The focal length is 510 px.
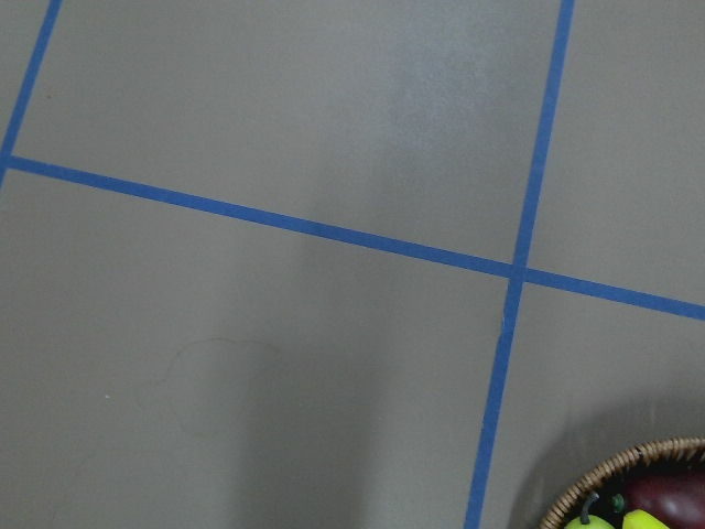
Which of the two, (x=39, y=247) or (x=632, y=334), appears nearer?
(x=632, y=334)

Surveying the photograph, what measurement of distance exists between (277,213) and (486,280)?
15.9 centimetres

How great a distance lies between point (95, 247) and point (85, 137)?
87 millimetres

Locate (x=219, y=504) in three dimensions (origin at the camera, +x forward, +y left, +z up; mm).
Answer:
(356, 93, -169)

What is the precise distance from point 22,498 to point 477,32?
0.48m

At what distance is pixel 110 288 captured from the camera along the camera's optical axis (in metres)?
0.38

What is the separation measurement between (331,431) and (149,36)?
331 millimetres

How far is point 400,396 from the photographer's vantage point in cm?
35.5

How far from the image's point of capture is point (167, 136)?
1.271 feet

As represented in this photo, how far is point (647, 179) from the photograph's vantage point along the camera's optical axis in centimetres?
35.8

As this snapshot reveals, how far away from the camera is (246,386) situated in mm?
364

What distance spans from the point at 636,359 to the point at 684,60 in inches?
8.58

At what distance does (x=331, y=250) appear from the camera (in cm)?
36.9

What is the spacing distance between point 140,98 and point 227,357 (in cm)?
21.0

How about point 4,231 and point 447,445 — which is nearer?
point 447,445

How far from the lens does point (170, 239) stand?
14.92 inches

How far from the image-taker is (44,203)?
0.39 meters

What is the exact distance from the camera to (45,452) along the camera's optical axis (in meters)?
0.37

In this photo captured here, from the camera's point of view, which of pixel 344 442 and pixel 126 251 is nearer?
pixel 344 442

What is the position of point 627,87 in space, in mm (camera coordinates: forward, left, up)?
(365, -198, 126)

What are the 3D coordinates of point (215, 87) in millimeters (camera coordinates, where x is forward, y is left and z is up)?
(388, 105, 134)
